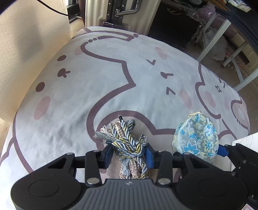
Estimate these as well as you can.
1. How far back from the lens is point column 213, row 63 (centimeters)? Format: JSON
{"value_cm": 71.3}
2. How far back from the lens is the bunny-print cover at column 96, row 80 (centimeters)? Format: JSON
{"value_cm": 21.5}
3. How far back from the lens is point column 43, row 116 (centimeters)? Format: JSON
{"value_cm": 17.1}
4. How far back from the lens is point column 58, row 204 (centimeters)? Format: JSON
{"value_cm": 3.7}
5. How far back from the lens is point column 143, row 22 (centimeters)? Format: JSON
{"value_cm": 28.3}
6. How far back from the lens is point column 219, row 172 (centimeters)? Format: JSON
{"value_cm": 5.6}
